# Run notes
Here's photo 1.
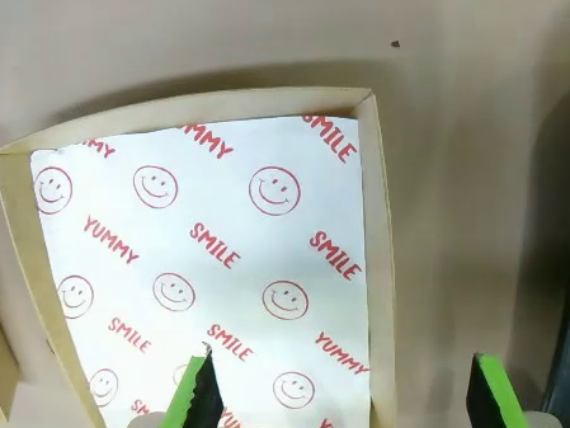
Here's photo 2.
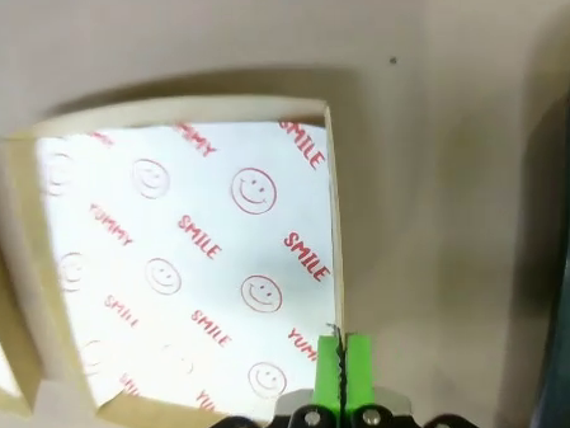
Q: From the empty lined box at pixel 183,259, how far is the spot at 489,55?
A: approx 140 millimetres
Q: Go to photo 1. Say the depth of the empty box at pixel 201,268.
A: Roughly 172 millimetres.
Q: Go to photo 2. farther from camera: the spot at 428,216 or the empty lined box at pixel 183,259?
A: It's the empty lined box at pixel 183,259.
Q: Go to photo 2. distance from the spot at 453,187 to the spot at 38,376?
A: approx 247 millimetres
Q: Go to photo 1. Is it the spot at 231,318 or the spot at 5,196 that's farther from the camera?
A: It's the spot at 231,318.
